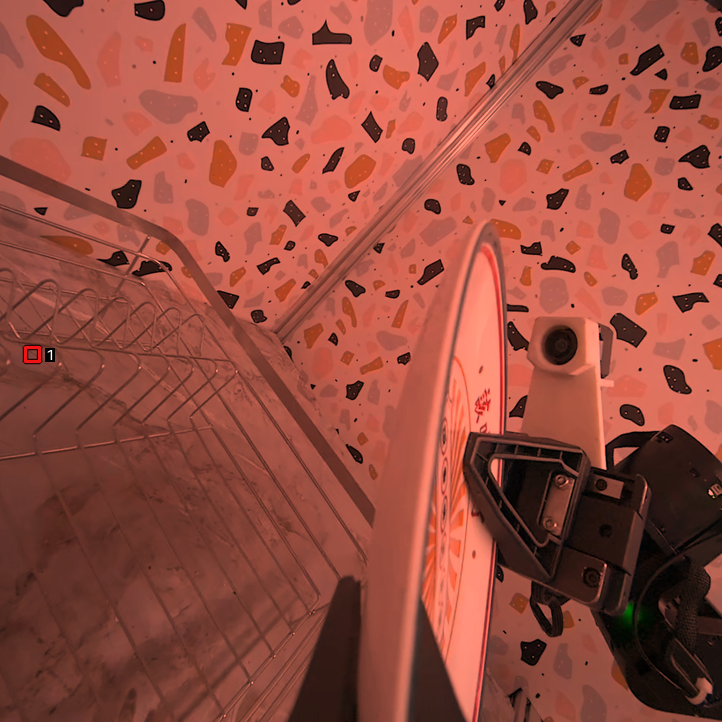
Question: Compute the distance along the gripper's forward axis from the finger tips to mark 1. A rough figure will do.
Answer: I'd say 273 millimetres.

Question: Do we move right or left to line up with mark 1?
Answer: Left, as far as I can tell.

